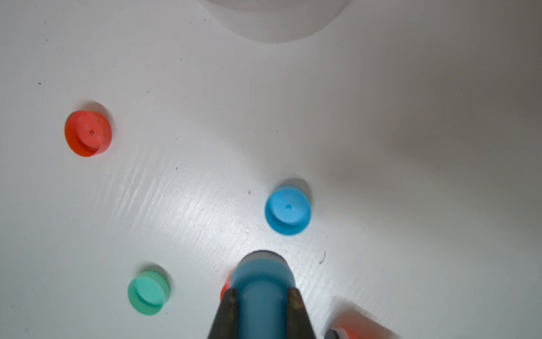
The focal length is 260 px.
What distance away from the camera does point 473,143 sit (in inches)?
5.48

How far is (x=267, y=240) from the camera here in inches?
6.32

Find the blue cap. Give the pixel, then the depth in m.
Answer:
(287,209), 0.149 m

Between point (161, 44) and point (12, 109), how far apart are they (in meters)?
0.112

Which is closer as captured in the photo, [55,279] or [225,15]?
[225,15]

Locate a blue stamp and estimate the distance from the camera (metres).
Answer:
(259, 338), 0.071 metres

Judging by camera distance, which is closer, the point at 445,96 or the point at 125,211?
the point at 445,96

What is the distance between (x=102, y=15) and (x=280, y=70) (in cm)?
11.0

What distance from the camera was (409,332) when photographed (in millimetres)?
163

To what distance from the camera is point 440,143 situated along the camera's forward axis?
141mm

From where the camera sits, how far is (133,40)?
0.145m

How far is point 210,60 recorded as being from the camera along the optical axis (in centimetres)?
14.3

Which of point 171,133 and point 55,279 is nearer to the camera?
point 171,133

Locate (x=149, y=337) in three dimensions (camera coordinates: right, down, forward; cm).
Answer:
(-8.7, 11.1, 18.4)

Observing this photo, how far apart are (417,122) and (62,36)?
8.32 inches

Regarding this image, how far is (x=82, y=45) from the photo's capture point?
14.9 cm

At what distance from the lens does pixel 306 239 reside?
158 millimetres

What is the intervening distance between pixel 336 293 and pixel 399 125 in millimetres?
100

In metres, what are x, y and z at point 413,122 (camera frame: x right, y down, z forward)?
(0.076, -0.024, 0.140)
